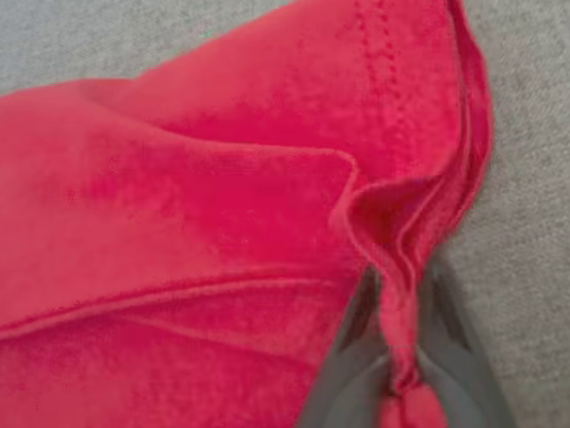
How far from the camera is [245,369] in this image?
10.2 cm

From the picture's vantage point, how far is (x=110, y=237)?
124mm

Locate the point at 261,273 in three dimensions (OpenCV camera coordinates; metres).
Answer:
(-0.004, 0.012, 0.105)

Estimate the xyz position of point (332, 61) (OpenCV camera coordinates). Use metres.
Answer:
(0.010, -0.032, 0.112)

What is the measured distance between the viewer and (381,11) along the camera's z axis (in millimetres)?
110

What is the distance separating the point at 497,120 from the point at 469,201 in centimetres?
1.8

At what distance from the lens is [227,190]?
0.115 metres

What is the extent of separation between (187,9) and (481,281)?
4.70 inches

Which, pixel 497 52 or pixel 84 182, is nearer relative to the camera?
pixel 497 52

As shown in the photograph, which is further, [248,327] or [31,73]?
[31,73]

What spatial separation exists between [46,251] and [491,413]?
105 millimetres

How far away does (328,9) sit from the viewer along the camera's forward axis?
0.380 feet

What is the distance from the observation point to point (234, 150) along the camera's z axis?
0.117 m

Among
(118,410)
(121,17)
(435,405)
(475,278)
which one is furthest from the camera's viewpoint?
(121,17)

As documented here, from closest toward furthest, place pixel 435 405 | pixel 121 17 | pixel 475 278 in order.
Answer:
pixel 435 405, pixel 475 278, pixel 121 17

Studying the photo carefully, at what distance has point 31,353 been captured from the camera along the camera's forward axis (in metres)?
0.128

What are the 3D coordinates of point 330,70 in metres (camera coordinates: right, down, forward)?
(0.010, -0.030, 0.112)

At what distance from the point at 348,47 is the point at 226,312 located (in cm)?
6.0

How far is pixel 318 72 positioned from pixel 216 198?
34 millimetres

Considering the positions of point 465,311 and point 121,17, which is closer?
point 465,311

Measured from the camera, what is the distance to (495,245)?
9.0 centimetres

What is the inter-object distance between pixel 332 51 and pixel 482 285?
2.28 inches

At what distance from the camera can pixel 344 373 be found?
76 millimetres
